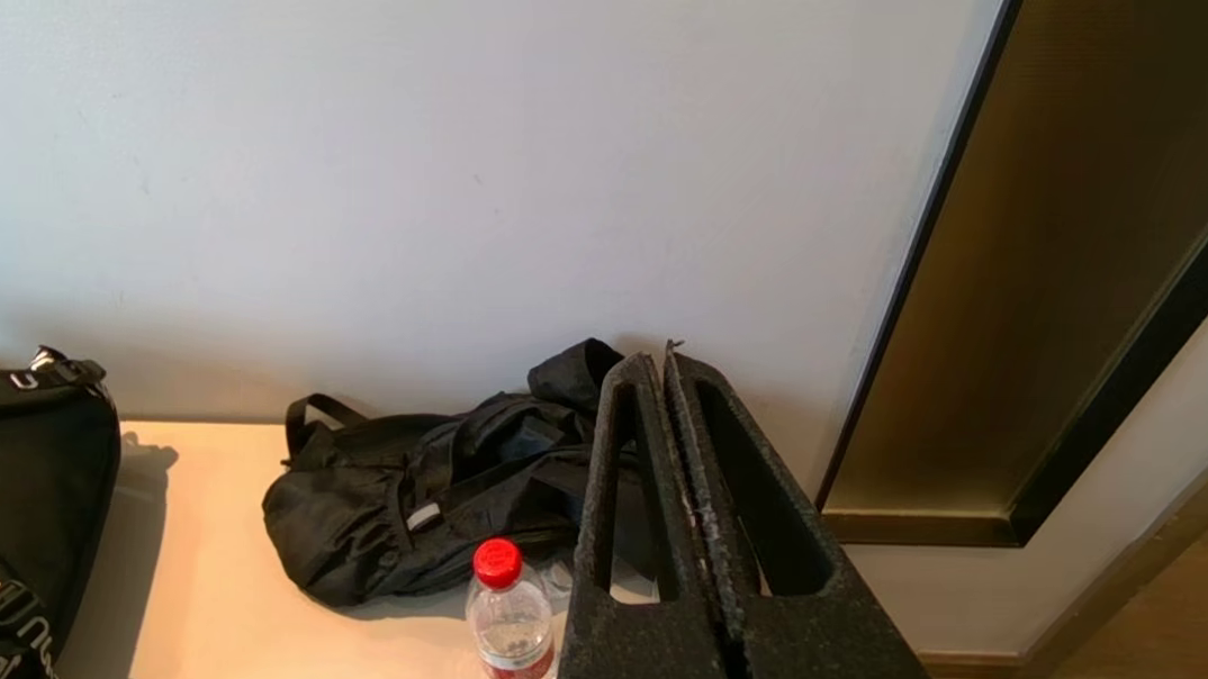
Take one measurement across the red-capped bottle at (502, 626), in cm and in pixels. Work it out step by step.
Real size ≈ 6.1 cm
Edges: (473, 636), (551, 610)
Apparent size = sqrt((551 - 473)^2 + (636 - 610)^2) = 82 px
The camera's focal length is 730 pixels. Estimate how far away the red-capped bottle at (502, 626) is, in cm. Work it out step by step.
Distance from the camera = focal length * real size / apparent size = 730 * 6.1 / 82 = 54.3 cm
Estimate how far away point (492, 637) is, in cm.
54.5
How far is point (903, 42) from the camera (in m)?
0.521
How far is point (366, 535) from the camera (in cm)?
65.6
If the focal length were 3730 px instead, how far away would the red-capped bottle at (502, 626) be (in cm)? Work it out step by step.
Distance from the camera = focal length * real size / apparent size = 3730 * 6.1 / 82 = 277.5 cm
